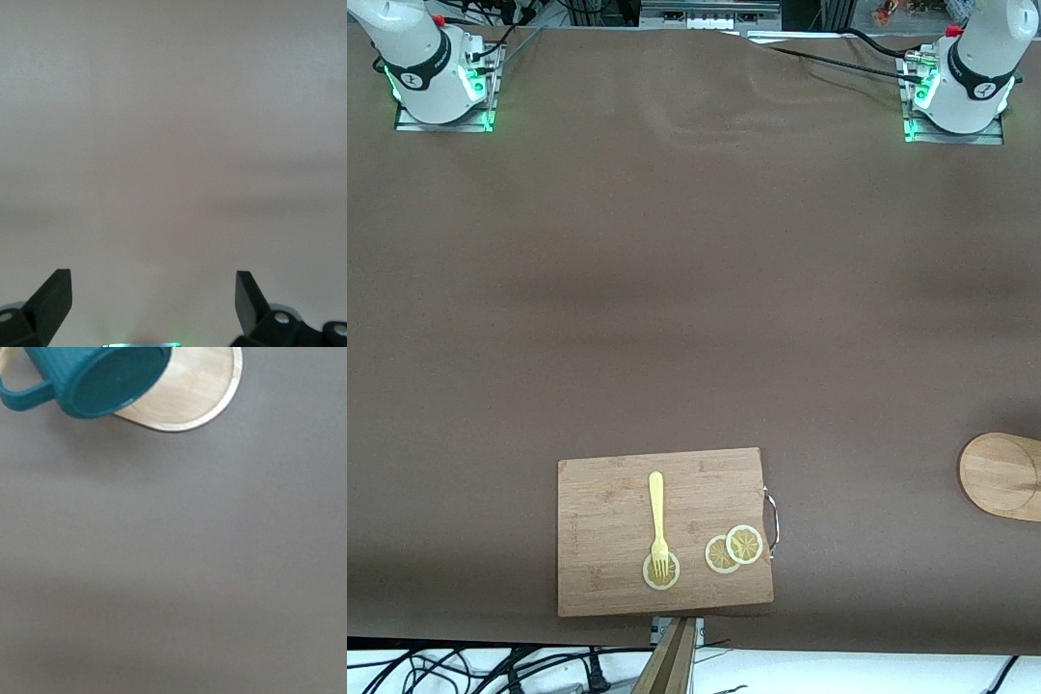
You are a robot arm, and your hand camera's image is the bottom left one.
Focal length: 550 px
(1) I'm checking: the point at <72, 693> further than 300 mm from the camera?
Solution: Yes.
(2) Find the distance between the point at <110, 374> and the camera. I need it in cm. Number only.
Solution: 30.8
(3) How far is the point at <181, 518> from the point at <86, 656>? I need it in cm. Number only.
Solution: 18.1
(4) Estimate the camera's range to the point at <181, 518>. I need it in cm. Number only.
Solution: 57.7
